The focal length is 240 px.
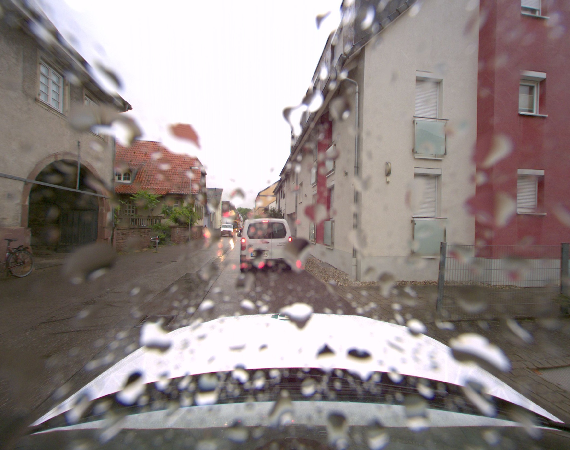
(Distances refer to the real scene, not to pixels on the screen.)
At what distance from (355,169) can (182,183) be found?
62.9ft

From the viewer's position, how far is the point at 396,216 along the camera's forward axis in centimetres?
679

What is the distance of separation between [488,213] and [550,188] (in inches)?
81.5

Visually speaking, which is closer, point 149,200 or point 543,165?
point 543,165

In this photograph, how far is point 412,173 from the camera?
6846mm

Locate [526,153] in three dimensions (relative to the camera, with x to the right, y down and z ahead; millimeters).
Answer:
(6939, -2035, 6725)

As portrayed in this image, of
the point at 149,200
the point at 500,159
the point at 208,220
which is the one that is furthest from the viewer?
the point at 208,220

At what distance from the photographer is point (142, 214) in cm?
2058

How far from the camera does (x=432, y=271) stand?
22.7 feet

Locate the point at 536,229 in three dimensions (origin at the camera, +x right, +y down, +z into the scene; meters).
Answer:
(7.25, 0.12, 6.75)

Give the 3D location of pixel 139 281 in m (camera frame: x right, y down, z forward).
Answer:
(-3.86, 1.48, 6.38)

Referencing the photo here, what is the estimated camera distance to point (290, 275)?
775 cm

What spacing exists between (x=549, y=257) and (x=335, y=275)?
6138 millimetres

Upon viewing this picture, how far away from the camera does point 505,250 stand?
6.61m

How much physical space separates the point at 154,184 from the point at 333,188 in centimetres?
1808

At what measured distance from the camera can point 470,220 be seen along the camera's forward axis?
7084 mm

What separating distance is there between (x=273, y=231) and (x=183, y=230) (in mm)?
13985

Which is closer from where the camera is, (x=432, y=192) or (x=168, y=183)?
(x=432, y=192)

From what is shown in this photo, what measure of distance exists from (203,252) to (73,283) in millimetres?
7703

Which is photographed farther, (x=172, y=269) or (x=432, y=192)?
(x=172, y=269)

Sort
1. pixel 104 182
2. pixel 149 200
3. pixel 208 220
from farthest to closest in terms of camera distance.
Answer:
pixel 208 220, pixel 149 200, pixel 104 182

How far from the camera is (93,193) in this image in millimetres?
9868

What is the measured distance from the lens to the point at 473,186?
23.2ft
